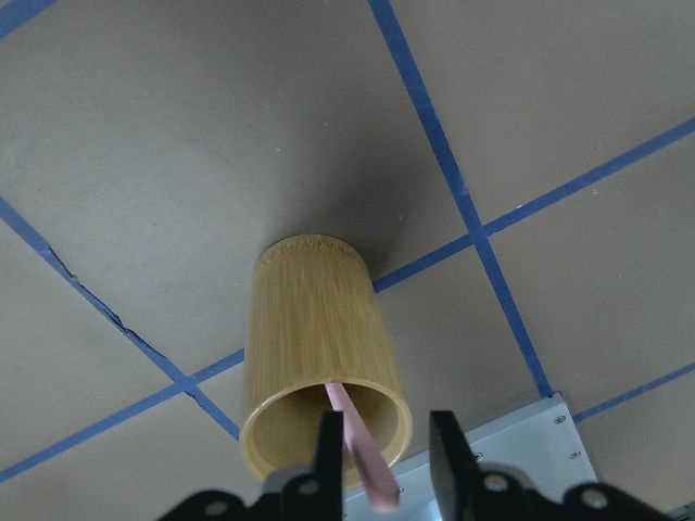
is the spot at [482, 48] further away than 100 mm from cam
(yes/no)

yes

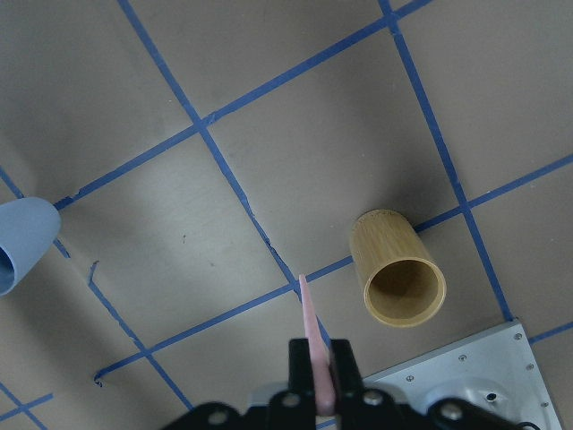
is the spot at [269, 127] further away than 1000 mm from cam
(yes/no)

no

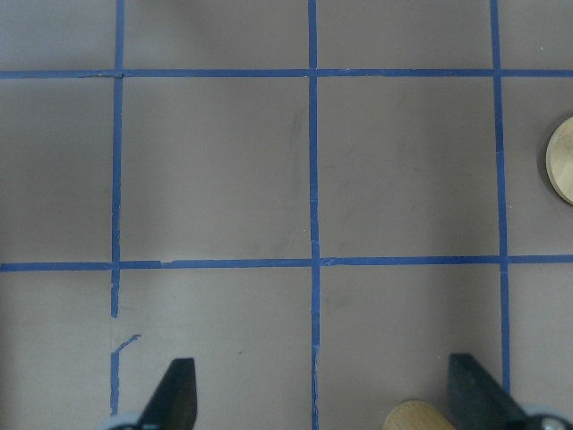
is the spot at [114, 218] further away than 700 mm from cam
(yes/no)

no

